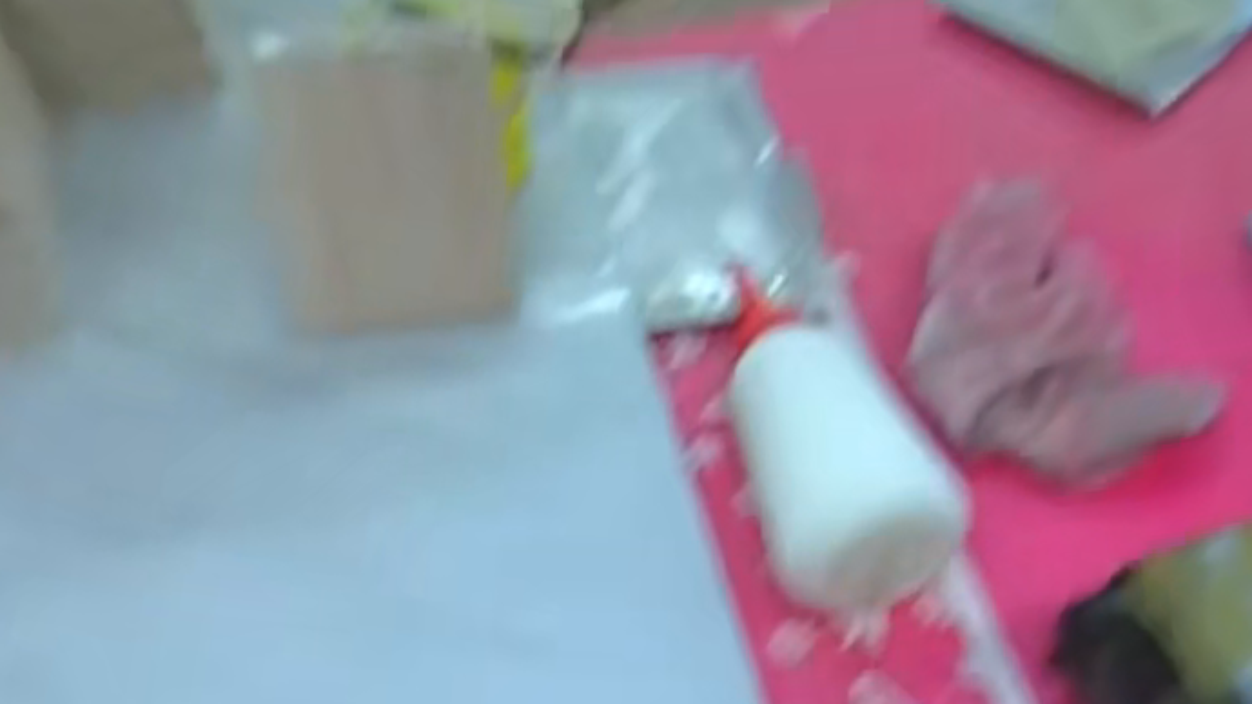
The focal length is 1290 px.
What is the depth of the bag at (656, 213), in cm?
57.4
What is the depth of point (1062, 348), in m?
0.491
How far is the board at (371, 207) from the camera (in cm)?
50.1
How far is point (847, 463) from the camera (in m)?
0.453
